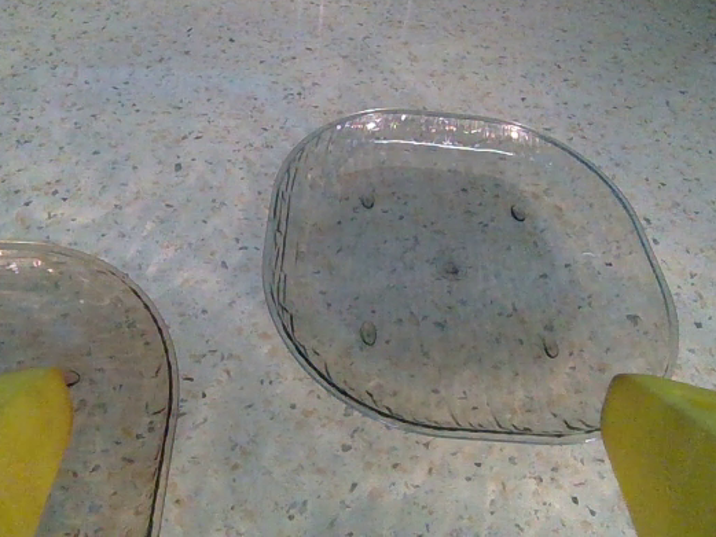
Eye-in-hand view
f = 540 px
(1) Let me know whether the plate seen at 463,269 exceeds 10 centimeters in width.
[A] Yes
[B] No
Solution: [A]
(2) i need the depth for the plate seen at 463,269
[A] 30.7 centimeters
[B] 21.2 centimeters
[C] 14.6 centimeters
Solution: [B]
